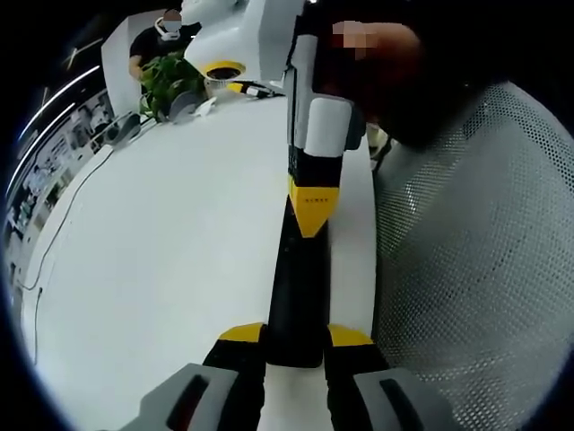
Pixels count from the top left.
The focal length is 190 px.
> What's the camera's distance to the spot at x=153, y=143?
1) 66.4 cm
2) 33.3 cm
2
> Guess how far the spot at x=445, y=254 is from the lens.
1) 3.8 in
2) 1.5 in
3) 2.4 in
1
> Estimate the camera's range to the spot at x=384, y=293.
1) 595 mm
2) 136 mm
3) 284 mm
2
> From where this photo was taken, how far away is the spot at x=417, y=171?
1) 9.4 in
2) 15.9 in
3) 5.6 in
3
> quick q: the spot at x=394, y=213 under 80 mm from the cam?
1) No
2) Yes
1
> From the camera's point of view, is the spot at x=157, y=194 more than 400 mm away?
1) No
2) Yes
1
